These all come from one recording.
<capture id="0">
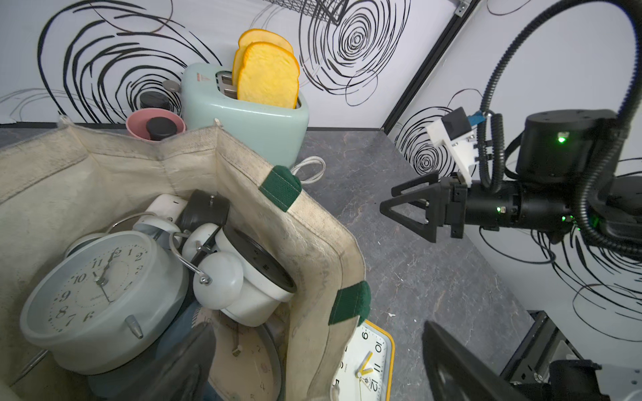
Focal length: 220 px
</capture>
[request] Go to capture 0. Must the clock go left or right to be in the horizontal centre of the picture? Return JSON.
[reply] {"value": "right"}
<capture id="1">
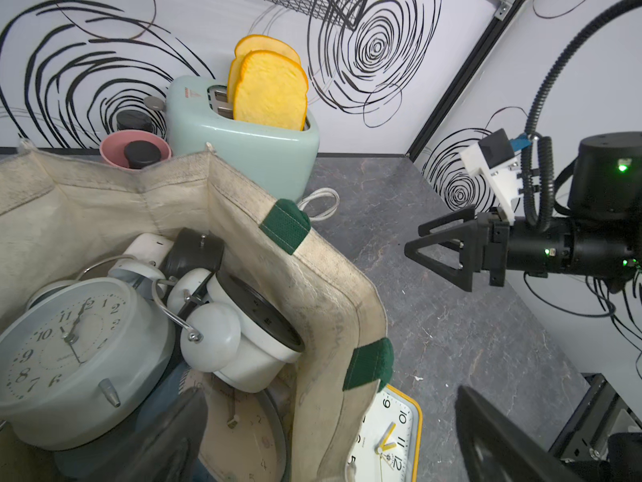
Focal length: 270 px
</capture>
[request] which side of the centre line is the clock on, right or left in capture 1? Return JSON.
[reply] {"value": "left"}
